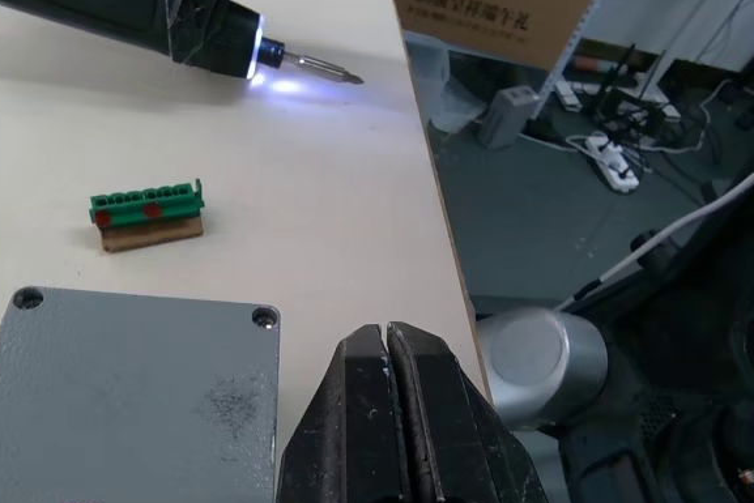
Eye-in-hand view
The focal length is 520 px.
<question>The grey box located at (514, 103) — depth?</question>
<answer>133.2 cm</answer>
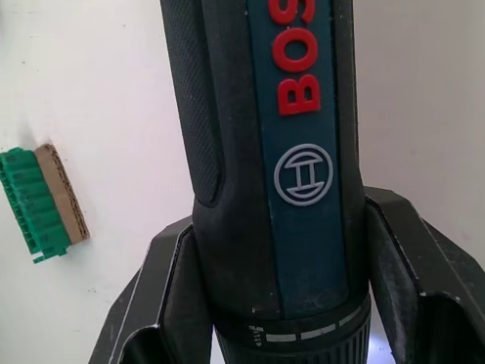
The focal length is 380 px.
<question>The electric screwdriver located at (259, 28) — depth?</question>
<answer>6.1 cm</answer>
